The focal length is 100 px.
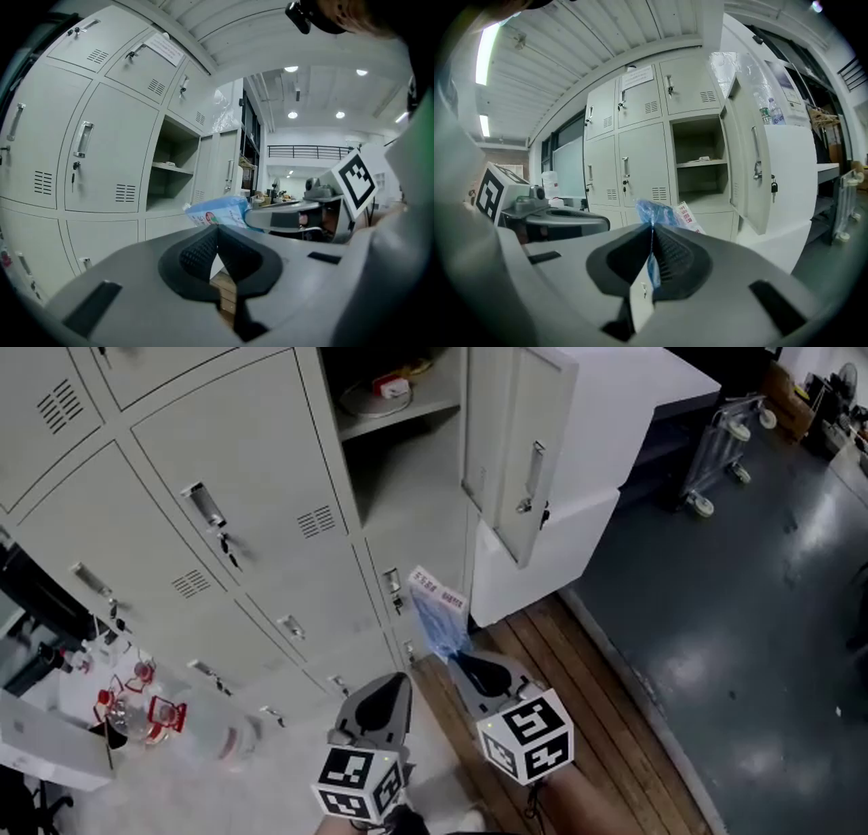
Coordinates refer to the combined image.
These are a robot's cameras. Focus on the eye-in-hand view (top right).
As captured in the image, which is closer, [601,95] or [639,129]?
[639,129]

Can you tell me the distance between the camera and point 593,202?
0.636 m

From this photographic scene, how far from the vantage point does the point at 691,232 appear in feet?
0.275

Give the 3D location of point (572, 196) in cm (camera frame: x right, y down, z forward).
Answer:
(-190.8, 54.8, 205.0)

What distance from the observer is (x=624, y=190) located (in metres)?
0.515

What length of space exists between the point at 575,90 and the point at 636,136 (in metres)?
2.103

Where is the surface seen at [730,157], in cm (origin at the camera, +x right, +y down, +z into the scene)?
(33.7, -6.9, 38.2)

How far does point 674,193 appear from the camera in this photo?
1.525 ft

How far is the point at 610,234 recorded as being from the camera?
0.076 m

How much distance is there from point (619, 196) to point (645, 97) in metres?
0.584

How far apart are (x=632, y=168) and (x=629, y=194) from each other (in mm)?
144

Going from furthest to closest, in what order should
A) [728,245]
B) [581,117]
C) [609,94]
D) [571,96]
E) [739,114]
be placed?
[581,117] → [571,96] → [609,94] → [739,114] → [728,245]

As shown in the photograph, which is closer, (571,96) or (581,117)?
(571,96)

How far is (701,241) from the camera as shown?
61mm

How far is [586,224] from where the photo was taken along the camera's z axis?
4.03 inches

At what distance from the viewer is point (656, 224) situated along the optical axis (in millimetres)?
106

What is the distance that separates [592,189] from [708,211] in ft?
2.302
